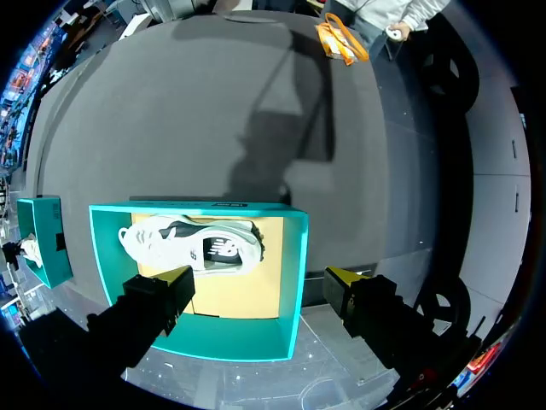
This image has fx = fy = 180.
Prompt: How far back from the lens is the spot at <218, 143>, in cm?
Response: 35.2 cm

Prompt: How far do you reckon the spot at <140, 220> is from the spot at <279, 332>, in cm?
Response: 40.9 cm

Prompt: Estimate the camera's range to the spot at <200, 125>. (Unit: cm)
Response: 34.5 cm

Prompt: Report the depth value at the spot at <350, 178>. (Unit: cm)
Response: 38.5 cm

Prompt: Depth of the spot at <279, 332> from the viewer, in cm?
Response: 33.5 cm

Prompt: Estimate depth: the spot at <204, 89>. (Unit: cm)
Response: 33.7 cm

